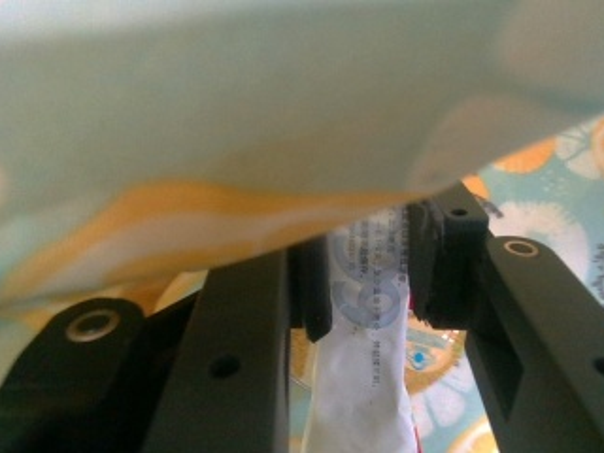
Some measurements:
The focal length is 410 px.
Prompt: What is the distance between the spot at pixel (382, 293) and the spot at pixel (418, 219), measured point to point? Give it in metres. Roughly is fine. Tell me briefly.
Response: Between the spot at pixel (382, 293) and the spot at pixel (418, 219), the distance is 0.02 metres.

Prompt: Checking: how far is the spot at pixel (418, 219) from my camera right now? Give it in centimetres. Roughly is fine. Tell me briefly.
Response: The estimated depth of the spot at pixel (418, 219) from the camera is 9 centimetres.

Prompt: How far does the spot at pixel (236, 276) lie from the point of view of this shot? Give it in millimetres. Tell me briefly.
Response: The spot at pixel (236, 276) sits 74 millimetres from the camera.

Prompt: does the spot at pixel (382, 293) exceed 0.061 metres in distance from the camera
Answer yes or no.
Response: yes

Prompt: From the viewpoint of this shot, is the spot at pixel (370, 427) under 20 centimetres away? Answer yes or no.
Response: yes

